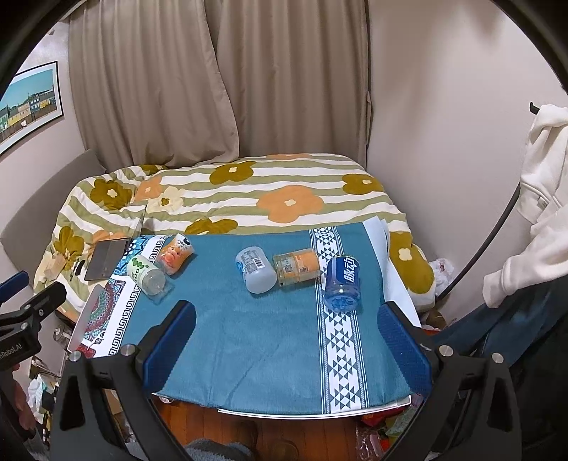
Of the orange cartoon cup at (176, 254) and the blue cup at (342, 284), the lower depth value goes to the blue cup.
The pale blue-white cup at (255, 270) lies at roughly 38 cm from the camera.
A straight line from the teal cloth at (256, 340) to the green-dotted white cup at (146, 275) would be 25 cm long.
From where the picture was taken, the teal cloth at (256, 340) is about 34 cm away.
